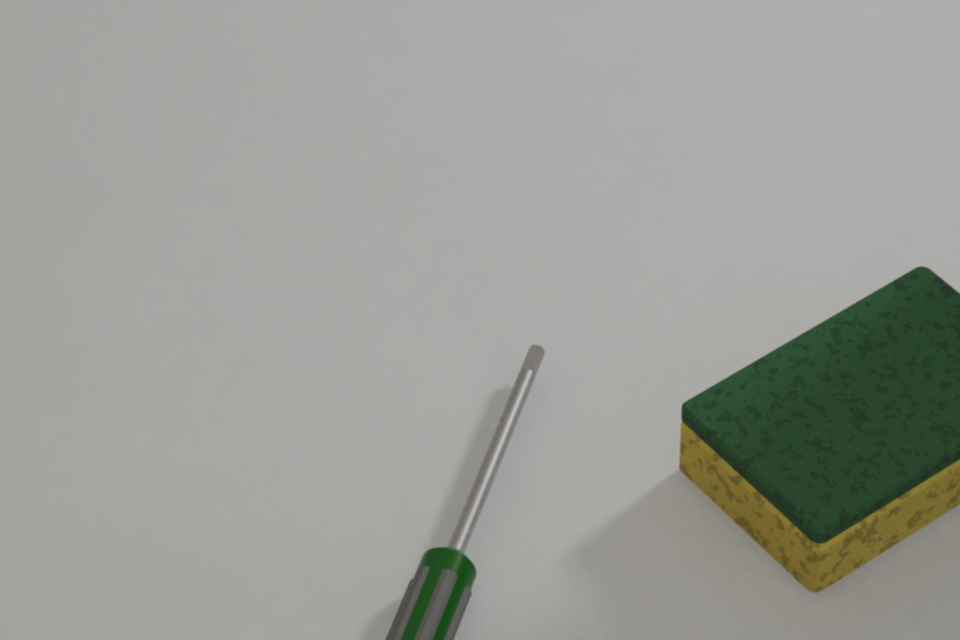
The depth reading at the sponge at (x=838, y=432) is 78.4 centimetres.
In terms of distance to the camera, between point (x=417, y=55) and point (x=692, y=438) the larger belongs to point (x=417, y=55).
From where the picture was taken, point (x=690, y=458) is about 80.1 centimetres away.
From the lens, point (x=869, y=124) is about 90.8 centimetres away.
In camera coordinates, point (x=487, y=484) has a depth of 79.7 centimetres.
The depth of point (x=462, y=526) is 78.6 centimetres.
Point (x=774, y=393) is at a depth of 79.4 centimetres.
